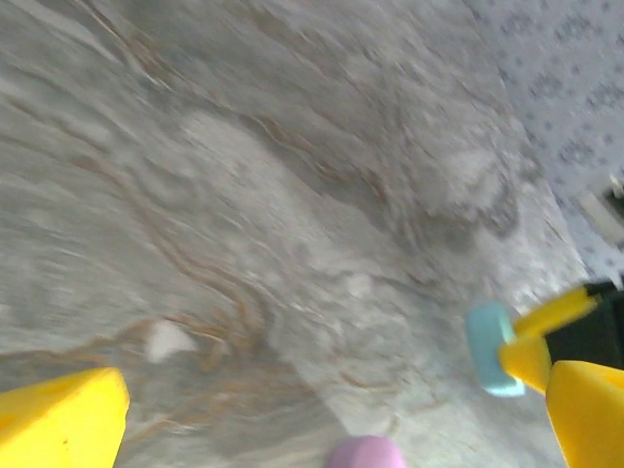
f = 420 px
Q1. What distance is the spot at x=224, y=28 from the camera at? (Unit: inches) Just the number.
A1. 11.2

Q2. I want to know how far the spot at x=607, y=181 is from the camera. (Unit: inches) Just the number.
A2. 8.8

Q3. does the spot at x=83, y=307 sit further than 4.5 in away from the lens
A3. yes

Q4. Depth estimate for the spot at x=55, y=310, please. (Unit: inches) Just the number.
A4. 6.8

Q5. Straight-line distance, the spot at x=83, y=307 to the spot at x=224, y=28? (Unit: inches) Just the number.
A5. 8.1

